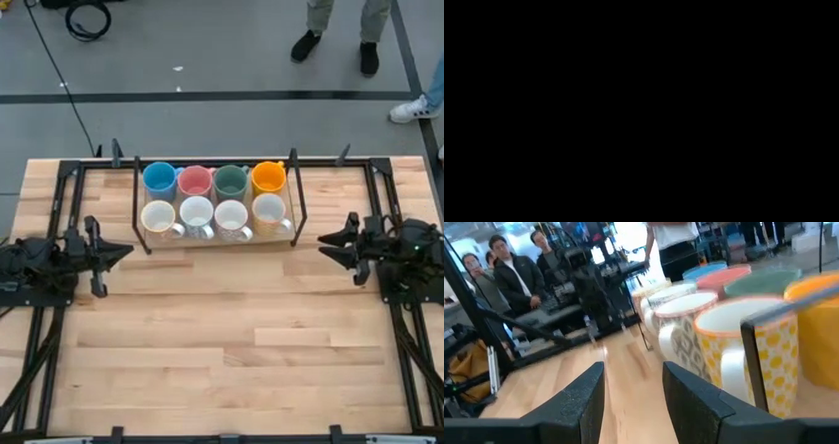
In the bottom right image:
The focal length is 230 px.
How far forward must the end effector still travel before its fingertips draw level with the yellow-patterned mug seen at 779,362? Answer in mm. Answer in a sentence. The remaining forward travel before the fingers are even with the yellow-patterned mug seen at 779,362 is 63 millimeters.
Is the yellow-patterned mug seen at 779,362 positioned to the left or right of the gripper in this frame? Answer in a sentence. With respect to the fingers, the yellow-patterned mug seen at 779,362 is located on the right.
